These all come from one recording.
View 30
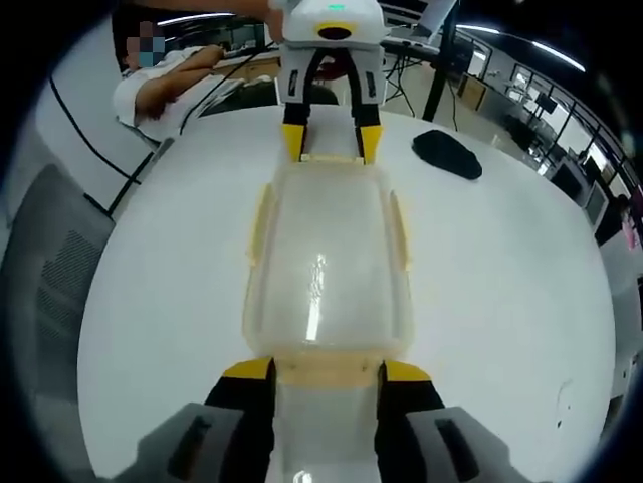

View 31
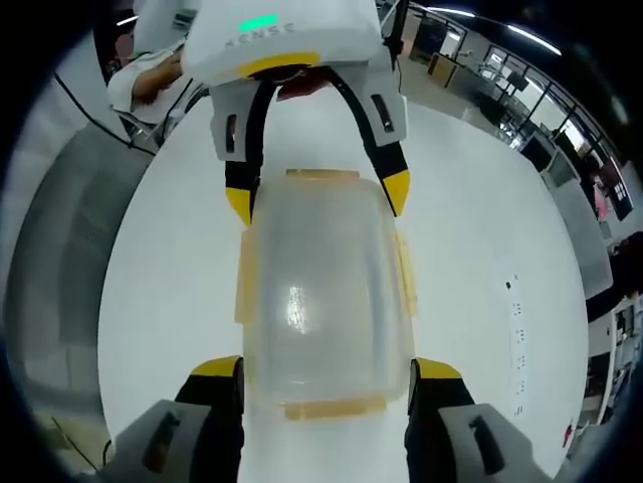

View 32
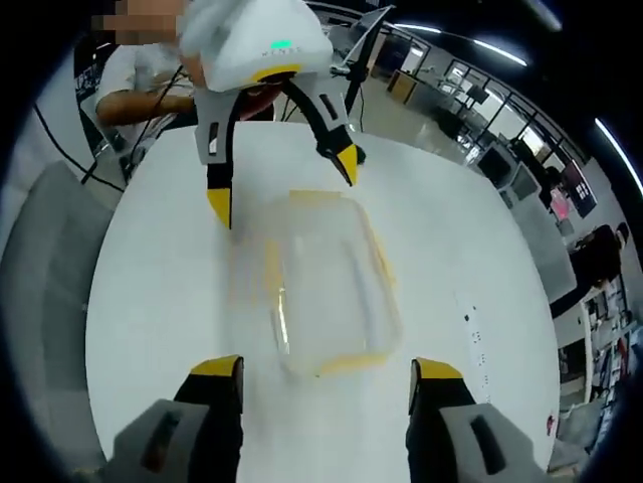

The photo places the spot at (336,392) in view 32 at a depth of 19.6 cm.
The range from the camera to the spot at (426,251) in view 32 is 32.4 cm.
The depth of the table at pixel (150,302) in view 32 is 19.0 cm.
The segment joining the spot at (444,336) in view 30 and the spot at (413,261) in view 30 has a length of 6.3 cm.
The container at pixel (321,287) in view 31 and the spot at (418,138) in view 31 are 34.9 cm apart.
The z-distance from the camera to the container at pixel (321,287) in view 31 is 16.6 cm.
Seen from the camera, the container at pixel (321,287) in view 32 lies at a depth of 25.4 cm.
